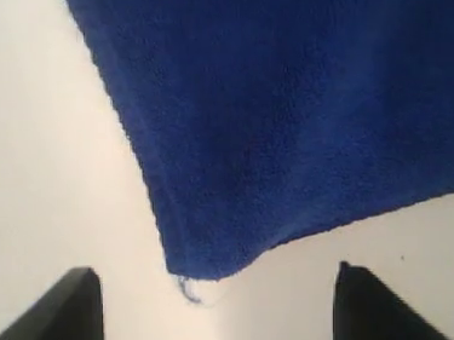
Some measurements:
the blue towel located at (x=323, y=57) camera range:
15.7 cm.
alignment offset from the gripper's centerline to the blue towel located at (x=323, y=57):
Right by 2.8 cm, then up by 4.0 cm.
